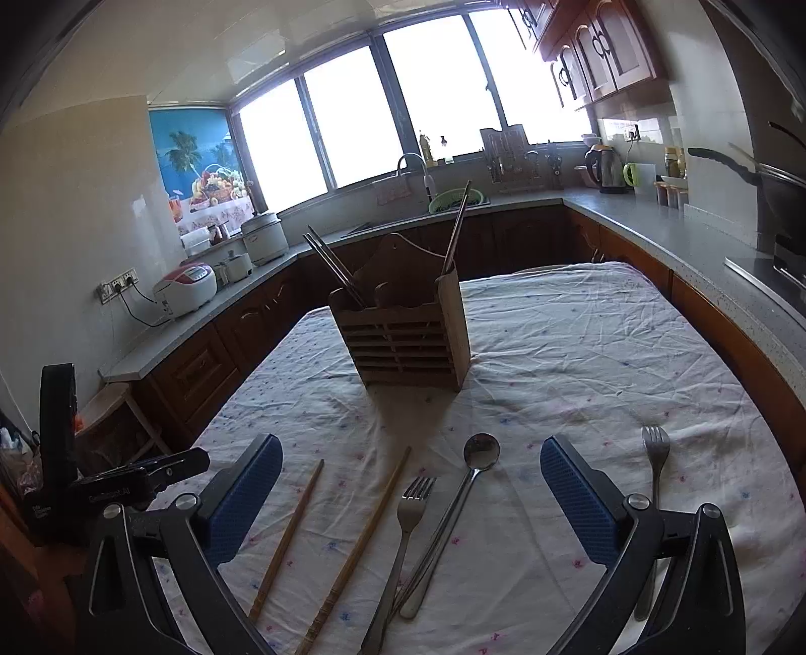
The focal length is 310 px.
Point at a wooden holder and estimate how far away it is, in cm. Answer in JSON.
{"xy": [412, 337], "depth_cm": 36.0}
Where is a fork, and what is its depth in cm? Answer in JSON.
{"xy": [412, 503], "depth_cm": 25.0}
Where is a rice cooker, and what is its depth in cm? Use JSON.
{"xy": [186, 287], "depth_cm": 111.0}
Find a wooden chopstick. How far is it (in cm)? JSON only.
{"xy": [275, 563], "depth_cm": 21.8}
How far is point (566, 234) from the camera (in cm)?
127.2
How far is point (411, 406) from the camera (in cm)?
37.3
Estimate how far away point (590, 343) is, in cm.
37.4
